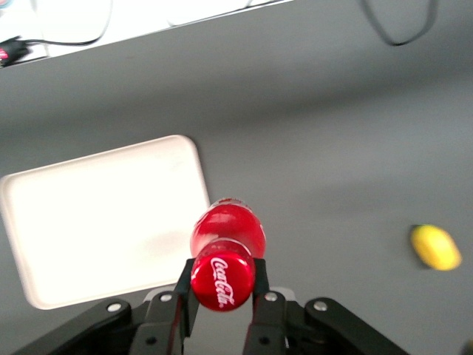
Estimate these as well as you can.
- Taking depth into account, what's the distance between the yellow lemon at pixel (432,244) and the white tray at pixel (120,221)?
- 55.0 cm
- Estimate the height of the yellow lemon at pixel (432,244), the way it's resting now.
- 4.6 cm
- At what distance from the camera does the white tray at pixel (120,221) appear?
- 52.2 cm
